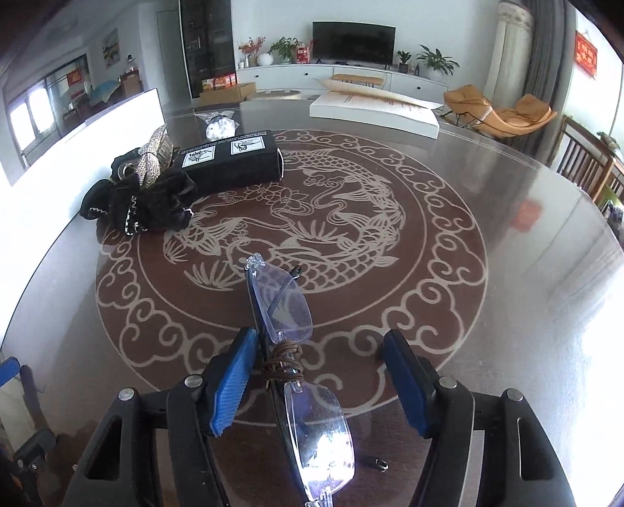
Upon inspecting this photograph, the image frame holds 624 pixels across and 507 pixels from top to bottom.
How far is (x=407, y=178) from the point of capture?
0.23 metres

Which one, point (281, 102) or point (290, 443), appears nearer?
point (290, 443)

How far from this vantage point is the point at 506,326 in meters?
0.12

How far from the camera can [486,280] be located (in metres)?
0.15

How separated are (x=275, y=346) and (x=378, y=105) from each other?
1.282ft

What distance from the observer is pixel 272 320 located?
114 mm

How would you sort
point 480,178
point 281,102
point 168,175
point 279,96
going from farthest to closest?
point 279,96 → point 281,102 → point 480,178 → point 168,175

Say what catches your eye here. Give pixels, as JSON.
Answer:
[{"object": "dark glass-topped bench", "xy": [494, 315]}]

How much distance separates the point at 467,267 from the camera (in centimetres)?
15.6

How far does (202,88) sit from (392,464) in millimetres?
3748

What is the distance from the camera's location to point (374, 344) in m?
0.12

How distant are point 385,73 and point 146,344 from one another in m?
2.80

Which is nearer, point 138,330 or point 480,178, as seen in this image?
point 138,330

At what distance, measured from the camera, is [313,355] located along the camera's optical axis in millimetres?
120

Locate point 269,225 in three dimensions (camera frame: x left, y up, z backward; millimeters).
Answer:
(32, 21, -184)

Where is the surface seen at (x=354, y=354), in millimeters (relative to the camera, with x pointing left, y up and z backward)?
(-22, -52, -119)

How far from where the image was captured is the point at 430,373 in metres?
0.07

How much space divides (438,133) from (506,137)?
1.78 m
